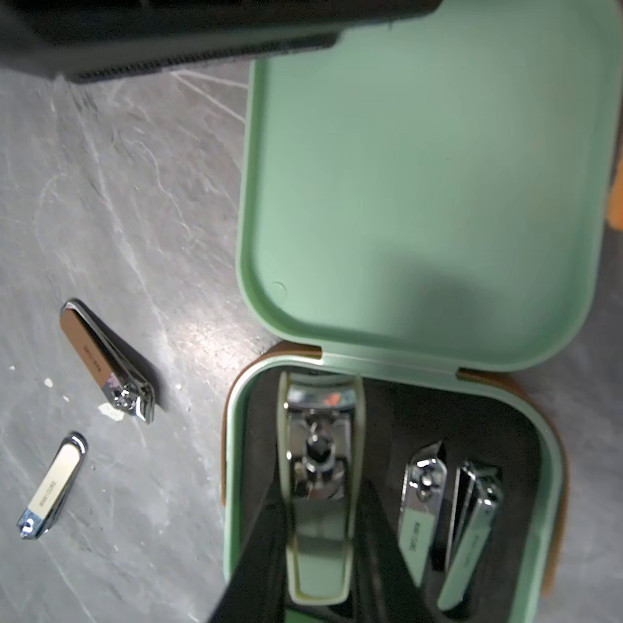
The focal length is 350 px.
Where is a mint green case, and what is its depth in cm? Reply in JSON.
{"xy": [430, 139], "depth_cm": 11.4}
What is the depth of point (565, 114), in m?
0.105
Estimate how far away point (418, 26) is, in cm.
11.0
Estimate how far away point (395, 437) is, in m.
0.127
